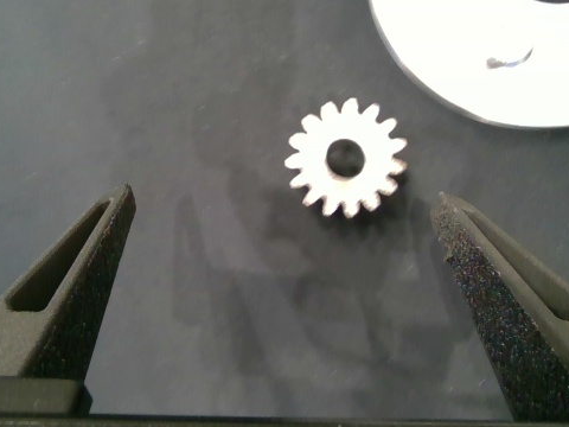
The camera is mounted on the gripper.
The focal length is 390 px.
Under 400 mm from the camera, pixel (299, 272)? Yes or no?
yes

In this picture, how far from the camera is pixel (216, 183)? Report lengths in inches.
around 6.8 in

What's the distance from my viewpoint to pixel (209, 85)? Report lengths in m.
around 0.169 m

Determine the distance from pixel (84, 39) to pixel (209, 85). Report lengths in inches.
around 2.6 in

